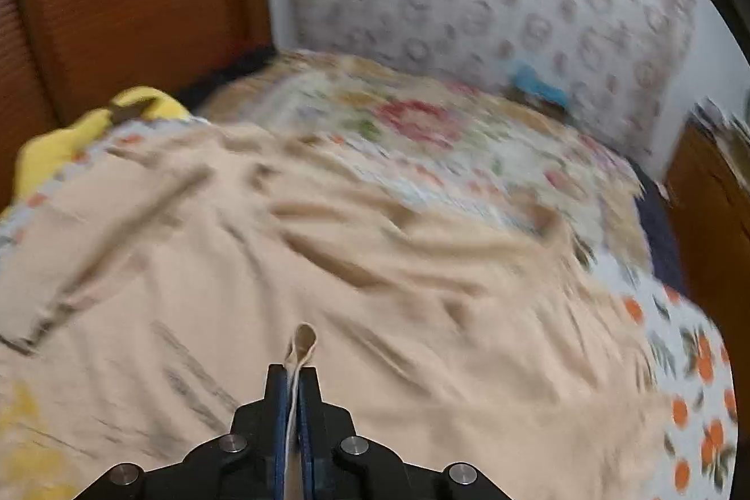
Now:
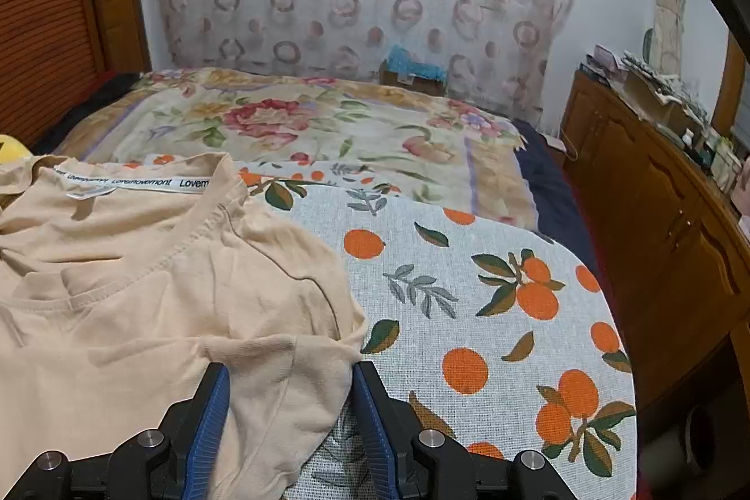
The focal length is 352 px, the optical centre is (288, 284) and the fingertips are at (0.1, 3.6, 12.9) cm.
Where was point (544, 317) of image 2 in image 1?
[708, 383]
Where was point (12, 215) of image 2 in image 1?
[287, 194]
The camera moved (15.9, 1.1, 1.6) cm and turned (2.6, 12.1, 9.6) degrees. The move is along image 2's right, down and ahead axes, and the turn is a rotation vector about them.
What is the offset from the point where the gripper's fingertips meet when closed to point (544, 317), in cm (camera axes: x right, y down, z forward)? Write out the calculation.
Match in image 1: (708, 383)
Lens distortion: too large to triangulate
Depth ~ 14.2 cm
Right of the camera ~ 12.9 cm
Down from the camera ~ 1.7 cm
Offset = (right, down, depth) - fingertips = (12.9, 1.7, 14.2) - (0.1, 3.6, 12.9) = (12.8, -1.9, 1.3) cm
Between the fingers? no
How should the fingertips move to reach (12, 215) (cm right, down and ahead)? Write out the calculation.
Match in image 1: (287, 194)
Lens distortion: too large to triangulate
Depth ~ 20.4 cm
Right of the camera ~ -21.2 cm
Down from the camera ~ -5.3 cm
Offset = (right, down, depth) - fingertips = (-21.2, -5.3, 20.4) - (0.1, 3.6, 12.9) = (-21.3, -8.9, 7.5) cm
Between the fingers? no
